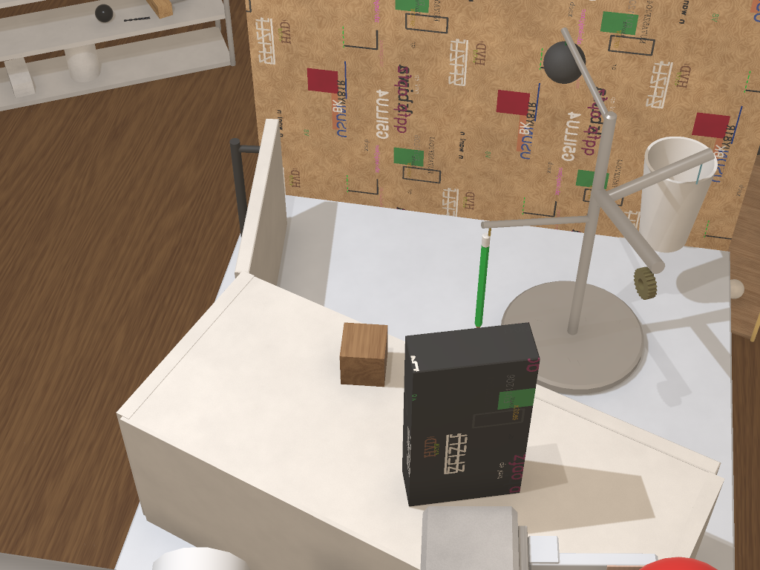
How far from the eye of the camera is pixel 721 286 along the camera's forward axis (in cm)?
134.1

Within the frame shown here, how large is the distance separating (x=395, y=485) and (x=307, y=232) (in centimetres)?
48.7

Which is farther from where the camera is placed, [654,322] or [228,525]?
[654,322]

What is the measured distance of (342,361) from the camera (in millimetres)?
1023

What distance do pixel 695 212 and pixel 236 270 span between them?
459 millimetres

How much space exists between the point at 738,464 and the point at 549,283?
40.97 inches

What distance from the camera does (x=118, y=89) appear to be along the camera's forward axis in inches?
115.68

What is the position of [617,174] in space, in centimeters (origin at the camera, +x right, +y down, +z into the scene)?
(27.6, -12.9, 140.5)

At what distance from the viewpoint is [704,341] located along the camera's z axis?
4.222 ft

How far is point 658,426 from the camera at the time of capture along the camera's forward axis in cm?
121.1

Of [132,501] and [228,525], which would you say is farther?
[132,501]

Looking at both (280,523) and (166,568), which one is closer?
(166,568)

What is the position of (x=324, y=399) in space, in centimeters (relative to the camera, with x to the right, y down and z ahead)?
(-4.7, 9.8, 103.4)

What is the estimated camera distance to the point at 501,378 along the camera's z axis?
2.807ft

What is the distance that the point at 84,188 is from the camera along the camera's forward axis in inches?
106.23

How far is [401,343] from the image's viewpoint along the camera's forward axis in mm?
1077

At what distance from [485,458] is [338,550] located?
0.147 metres

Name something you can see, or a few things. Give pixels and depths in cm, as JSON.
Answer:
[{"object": "pencil", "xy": [482, 279], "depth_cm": 117.1}, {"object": "cup", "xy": [671, 197], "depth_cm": 118.2}]
